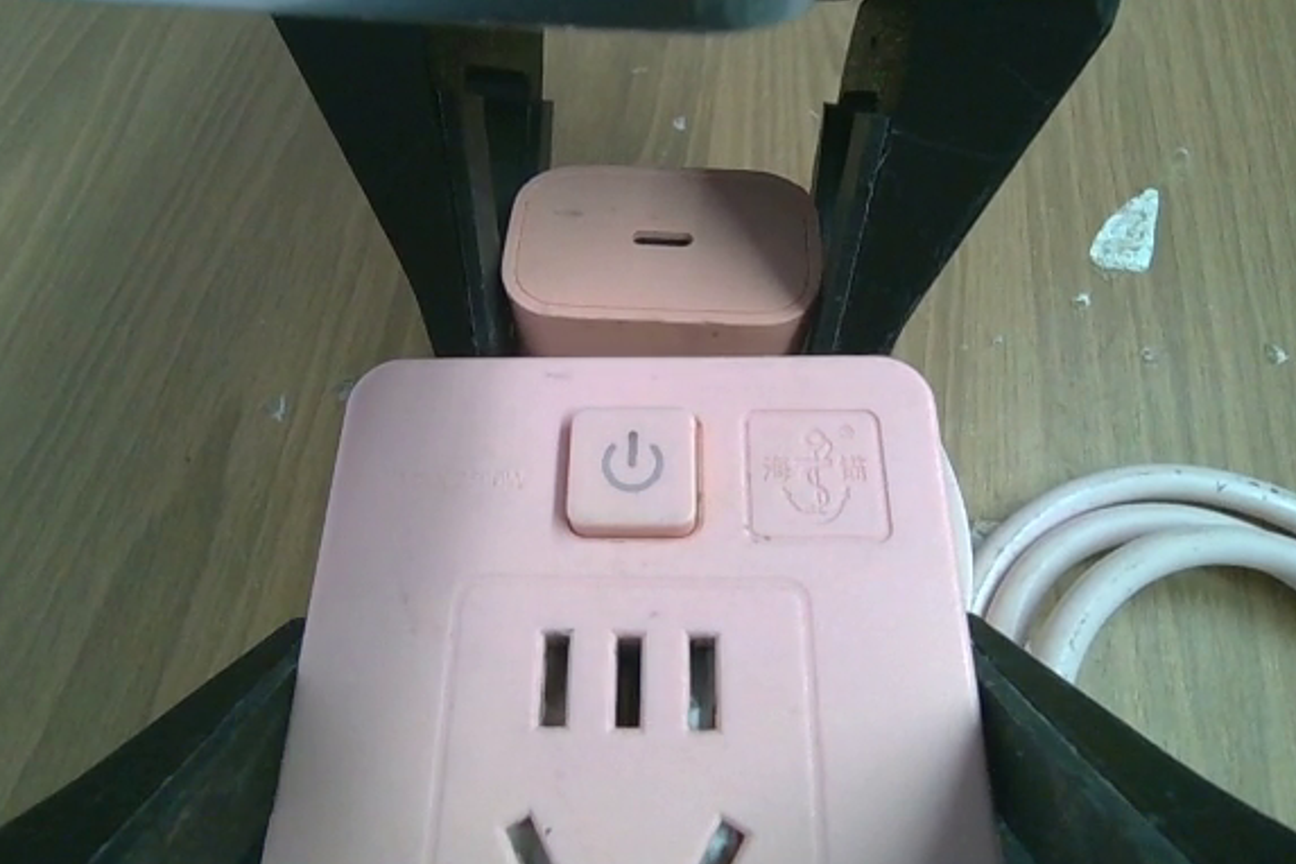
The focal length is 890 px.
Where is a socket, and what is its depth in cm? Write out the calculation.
Location: (727, 702)
Opposite edges: (308, 623), (964, 623)
Size in pixels = 964 - 308 = 656 px
Real size ≈ 5.8 cm
Depth = focal length · real size / size in pixels = 890 · 5.8 / 656 = 7.9 cm
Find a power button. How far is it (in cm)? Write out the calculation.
Location: (629, 453)
Opposite edges: (633, 408), (633, 537)
Size in pixels = 537 - 408 = 129 px
Real size ≈ 1.2 cm
Depth = focal length · real size / size in pixels = 890 · 1.2 / 129 = 8.3 cm
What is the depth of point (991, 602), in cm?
16.5
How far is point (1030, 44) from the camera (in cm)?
8.8
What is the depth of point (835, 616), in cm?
7.7
